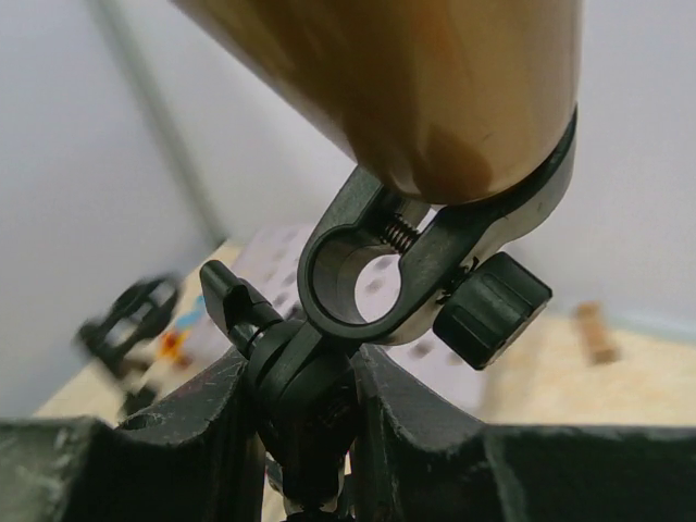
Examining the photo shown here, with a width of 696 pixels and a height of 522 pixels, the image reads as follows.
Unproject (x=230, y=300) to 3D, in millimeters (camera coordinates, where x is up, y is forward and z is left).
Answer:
(-10, 119, 30)

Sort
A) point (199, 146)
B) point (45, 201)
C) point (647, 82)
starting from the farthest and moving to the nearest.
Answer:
point (199, 146), point (45, 201), point (647, 82)

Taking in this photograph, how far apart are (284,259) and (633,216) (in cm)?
45.2

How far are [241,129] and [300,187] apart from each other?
13.4cm

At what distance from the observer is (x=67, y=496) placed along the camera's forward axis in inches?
1.21

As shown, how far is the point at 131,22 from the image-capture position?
2.409 ft

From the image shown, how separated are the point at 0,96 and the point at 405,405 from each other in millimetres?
783

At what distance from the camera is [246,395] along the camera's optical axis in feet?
0.281

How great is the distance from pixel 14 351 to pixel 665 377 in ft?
2.900

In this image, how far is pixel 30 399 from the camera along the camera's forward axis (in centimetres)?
73.8

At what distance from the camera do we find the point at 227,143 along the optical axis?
0.802m

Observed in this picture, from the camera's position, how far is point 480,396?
0.478 m

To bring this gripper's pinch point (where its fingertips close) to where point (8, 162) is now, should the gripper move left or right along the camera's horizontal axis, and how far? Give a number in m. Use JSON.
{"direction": "left", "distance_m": 0.482}

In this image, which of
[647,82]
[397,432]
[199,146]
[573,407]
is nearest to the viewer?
[397,432]

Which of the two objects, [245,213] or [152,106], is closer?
[152,106]

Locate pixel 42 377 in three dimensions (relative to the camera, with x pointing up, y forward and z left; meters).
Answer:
(-0.195, 0.750, 0.508)

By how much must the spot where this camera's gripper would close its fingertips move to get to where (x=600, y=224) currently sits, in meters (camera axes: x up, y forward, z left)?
(0.063, 0.396, -0.297)

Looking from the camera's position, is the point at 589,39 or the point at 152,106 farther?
the point at 152,106

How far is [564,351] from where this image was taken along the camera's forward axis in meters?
0.571

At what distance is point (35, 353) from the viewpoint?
28.83 inches

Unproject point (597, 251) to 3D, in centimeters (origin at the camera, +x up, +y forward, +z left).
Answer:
(1.1, 56.8, -29.4)

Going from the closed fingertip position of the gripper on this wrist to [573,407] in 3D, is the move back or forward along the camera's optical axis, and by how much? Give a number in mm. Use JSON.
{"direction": "forward", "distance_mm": 365}

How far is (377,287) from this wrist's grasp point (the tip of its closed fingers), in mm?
481

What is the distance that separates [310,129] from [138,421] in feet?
2.141

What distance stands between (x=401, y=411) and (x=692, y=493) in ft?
0.164

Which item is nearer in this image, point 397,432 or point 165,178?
point 397,432

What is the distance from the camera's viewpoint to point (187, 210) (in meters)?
0.930
